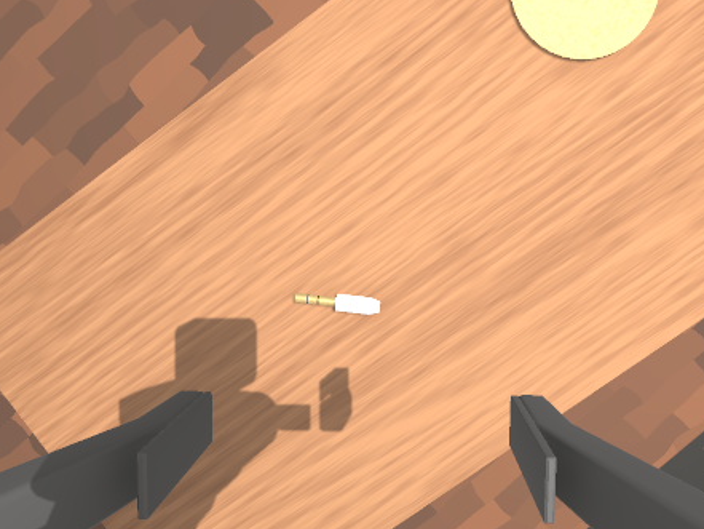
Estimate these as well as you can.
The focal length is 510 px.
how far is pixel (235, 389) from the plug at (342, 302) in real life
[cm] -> It comes to 10.5 centimeters.
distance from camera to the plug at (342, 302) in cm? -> Depth: 36.0 centimeters.
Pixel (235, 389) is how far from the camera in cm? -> Close to 38.9 centimeters.
